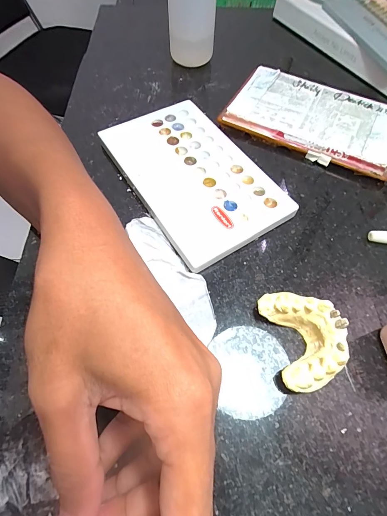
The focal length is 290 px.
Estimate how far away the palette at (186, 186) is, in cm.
23.3
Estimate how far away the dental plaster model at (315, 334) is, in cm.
16.5
